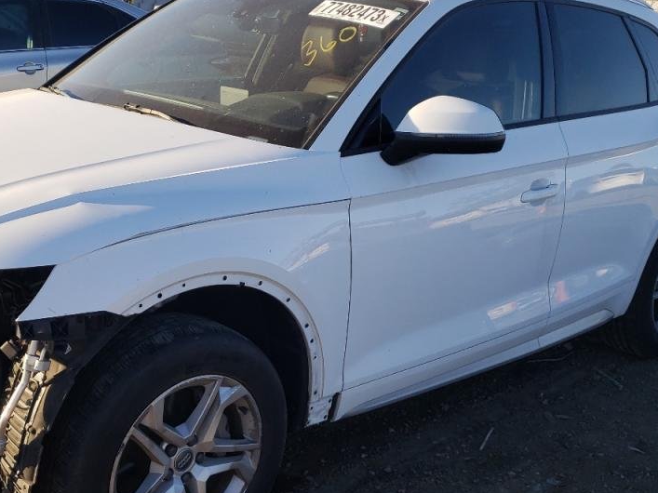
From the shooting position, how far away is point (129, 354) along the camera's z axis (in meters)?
2.58

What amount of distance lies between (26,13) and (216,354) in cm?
623

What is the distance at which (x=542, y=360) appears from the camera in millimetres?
5243

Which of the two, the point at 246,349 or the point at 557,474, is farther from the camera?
the point at 557,474

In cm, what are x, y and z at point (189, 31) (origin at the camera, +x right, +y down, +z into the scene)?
(-62, -95, 408)

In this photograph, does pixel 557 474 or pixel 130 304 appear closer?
pixel 130 304

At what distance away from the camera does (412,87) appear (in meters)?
3.49

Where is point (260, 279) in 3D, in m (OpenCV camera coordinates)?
(-0.22, 0.10, 2.87)

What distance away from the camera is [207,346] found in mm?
2715

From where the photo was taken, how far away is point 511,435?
4.29 m

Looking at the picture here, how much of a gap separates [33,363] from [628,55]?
3.50 meters

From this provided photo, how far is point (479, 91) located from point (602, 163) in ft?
2.70

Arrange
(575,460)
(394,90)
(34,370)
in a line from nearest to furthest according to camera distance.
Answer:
(34,370), (394,90), (575,460)

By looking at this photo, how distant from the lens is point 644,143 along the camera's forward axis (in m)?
4.61

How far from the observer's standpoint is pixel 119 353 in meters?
2.58

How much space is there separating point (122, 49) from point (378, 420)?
2078 mm

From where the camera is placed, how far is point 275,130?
127 inches

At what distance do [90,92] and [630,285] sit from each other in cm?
283

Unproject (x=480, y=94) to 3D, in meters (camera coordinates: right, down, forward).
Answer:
(0.61, -0.61, 3.82)

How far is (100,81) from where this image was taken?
3.97m

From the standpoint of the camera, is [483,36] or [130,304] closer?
[130,304]

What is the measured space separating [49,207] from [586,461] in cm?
270

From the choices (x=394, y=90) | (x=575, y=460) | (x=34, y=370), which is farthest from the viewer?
(x=575, y=460)
